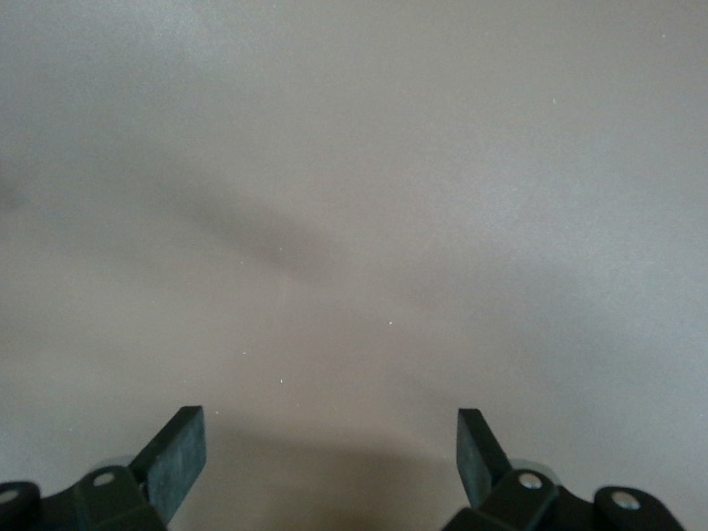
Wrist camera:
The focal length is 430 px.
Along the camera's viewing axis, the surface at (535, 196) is 29.6 centimetres out.
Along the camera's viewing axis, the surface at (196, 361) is 32.6 centimetres out.
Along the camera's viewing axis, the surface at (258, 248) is 30.4 centimetres out.
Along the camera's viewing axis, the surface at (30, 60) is 27.1 centimetres out.
